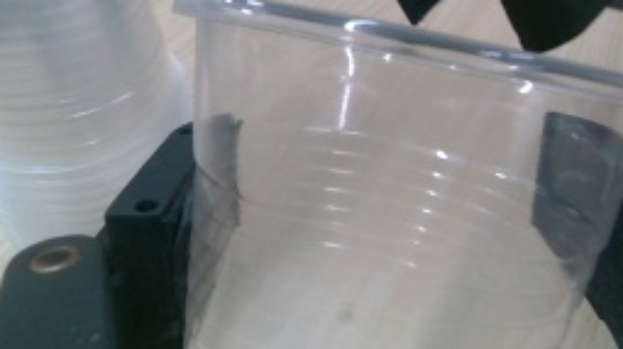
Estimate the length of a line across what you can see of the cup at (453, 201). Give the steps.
Actual span ≈ 5.4 cm
Edges: (194, 201), (619, 201)
Apparent span = 619 - 194 = 425 px
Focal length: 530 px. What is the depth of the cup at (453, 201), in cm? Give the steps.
Depth = focal length * actual span / apparent span = 530 * 5.4 / 425 = 6.7 cm
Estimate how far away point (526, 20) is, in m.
0.118
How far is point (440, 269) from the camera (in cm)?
6.3
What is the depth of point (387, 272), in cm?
6.3
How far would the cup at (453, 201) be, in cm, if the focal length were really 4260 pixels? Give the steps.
Depth = focal length * actual span / apparent span = 4260 * 5.4 / 425 = 54.1 cm
